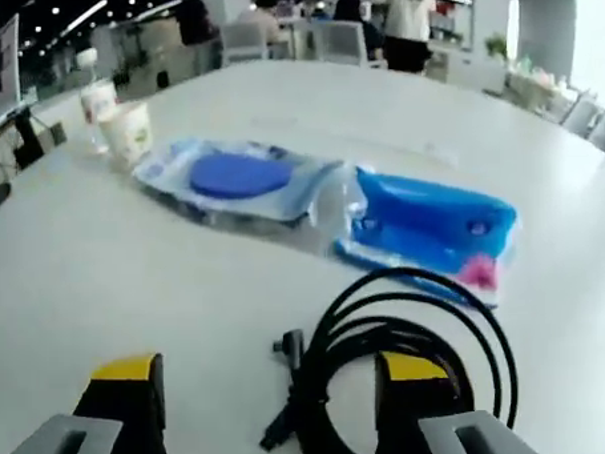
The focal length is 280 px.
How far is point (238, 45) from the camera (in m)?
2.52
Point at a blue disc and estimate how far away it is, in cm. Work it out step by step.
Location: (225, 176)
Opposite edges: (190, 176), (290, 176)
Apparent size = 290 - 190 = 100 px
Physical size ≈ 9.9 cm
Depth = focal length · physical size / apparent size = 280 · 9.9 / 100 = 27.7 cm
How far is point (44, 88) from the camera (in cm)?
303.5
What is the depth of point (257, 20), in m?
2.26
